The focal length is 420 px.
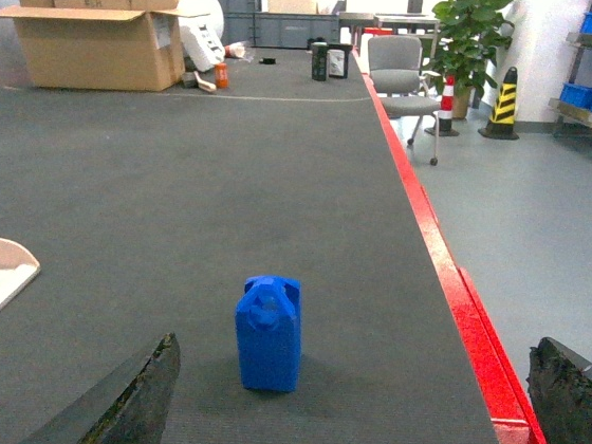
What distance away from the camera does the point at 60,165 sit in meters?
0.848

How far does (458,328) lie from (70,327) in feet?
1.279

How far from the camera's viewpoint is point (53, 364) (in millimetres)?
377

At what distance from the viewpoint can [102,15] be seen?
1324 mm

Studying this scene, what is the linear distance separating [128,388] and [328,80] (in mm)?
1801

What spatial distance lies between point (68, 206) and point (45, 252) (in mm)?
148

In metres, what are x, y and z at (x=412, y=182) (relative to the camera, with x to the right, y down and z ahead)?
(0.220, -0.074, 0.787)

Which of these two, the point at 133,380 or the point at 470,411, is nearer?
the point at 133,380

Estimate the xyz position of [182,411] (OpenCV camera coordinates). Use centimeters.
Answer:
(-8.9, 15.0, 32.9)

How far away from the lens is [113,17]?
1295mm

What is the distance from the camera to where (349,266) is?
52.5cm

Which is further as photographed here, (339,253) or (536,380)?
(339,253)

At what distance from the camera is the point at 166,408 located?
0.302ft

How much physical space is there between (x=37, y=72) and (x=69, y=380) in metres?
1.464

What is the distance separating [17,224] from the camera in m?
0.624

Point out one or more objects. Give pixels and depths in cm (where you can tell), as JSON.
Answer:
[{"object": "red strip", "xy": [463, 328], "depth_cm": 42.3}, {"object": "potted plant", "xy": [470, 31]}, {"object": "chair", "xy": [400, 67]}]

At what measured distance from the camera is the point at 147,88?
1480 millimetres

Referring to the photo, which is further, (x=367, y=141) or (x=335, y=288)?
(x=367, y=141)
